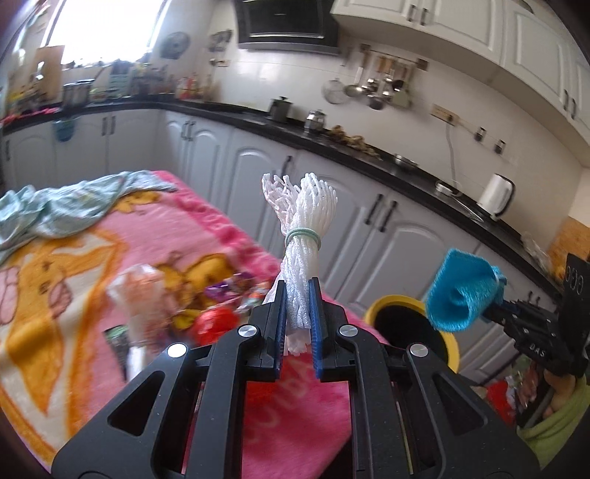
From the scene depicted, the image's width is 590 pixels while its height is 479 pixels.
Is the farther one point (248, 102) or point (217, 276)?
point (248, 102)

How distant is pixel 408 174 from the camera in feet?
3.06

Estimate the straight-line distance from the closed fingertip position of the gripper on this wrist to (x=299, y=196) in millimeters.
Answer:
79

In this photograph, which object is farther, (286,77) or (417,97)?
(286,77)

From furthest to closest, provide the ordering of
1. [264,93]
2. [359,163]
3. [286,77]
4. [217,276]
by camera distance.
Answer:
[264,93], [286,77], [359,163], [217,276]

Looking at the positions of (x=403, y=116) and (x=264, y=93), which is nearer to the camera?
(x=403, y=116)

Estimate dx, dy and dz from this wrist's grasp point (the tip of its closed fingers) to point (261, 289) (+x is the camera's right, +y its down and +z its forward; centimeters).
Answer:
(-4.4, 3.7, 15.7)

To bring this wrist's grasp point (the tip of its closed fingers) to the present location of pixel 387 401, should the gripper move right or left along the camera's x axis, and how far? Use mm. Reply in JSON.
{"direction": "right", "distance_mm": 24}

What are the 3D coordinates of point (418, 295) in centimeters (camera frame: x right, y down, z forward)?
(49.0, 24.4, 78.6)

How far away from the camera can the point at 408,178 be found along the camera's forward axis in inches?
31.03

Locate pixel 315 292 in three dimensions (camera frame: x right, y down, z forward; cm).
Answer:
(1.0, 2.8, 10.6)

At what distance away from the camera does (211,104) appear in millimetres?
1146

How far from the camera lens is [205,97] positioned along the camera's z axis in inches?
64.15

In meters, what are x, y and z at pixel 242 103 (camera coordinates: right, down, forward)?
(-0.416, -1.042, 1.559)

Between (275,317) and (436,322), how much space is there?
5.41 inches

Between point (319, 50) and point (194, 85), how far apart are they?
3.672ft

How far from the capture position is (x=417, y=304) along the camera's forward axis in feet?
1.69

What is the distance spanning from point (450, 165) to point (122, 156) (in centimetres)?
209.6

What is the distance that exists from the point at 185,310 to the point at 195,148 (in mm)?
1219

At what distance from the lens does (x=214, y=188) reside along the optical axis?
1.20 metres

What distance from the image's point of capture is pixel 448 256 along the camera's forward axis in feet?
0.45

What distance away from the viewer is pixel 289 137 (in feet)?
2.82

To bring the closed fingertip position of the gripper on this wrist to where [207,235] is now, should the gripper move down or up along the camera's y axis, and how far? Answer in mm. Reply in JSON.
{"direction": "up", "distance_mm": 33}

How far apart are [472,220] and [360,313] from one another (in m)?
0.62

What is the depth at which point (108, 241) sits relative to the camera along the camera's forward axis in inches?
12.36

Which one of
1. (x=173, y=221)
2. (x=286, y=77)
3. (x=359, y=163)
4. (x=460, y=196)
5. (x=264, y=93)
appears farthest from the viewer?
(x=264, y=93)

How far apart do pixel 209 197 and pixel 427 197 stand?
110.7 centimetres
